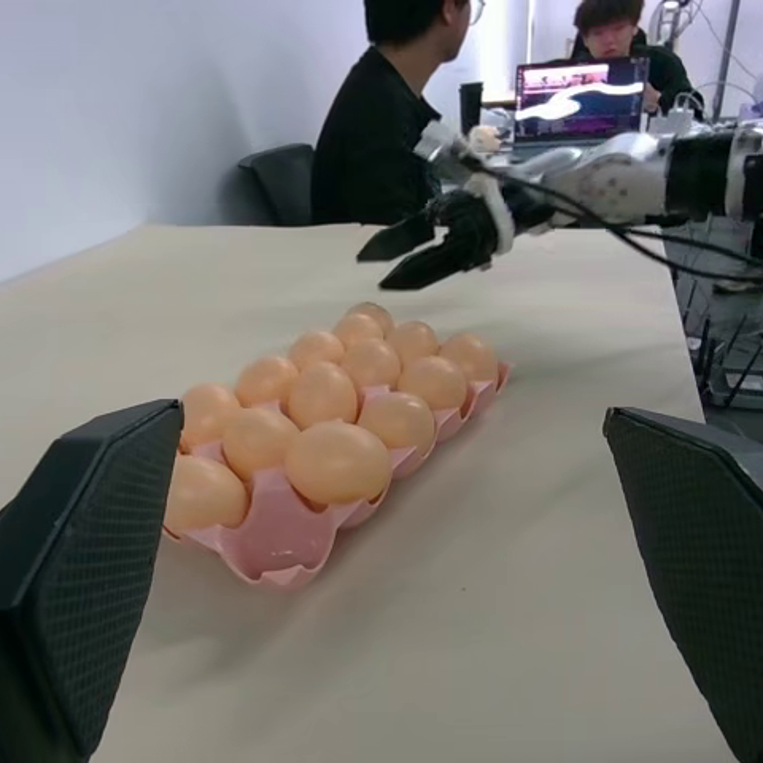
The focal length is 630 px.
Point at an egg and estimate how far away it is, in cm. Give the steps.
Pixel: (339, 461)
Opposite edges: (287, 469), (388, 455)
Size in the image = sqrt((388 - 287)^2 + (469 - 455)^2) = 102 px
Physical size ≈ 4.4 cm
Depth = focal length * physical size / size in the image = 630 * 4.4 / 102 = 27.2 cm
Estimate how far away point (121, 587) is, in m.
0.08
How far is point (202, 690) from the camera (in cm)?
21.8
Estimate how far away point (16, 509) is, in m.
0.07
